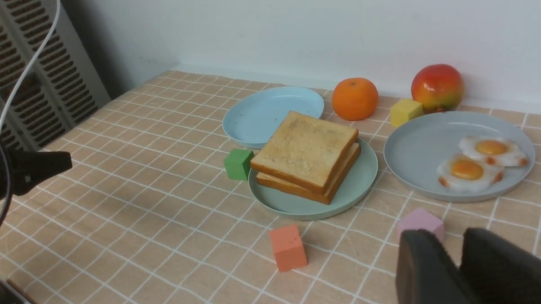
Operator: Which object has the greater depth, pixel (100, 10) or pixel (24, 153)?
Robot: pixel (100, 10)
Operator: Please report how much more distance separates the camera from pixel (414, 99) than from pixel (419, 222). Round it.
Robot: roughly 20 centimetres
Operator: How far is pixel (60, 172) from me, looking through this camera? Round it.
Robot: roughly 52 centimetres
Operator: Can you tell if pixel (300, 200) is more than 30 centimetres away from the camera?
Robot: yes
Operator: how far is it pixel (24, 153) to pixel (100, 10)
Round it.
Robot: roughly 75 centimetres
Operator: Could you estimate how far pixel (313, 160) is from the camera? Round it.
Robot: roughly 56 centimetres
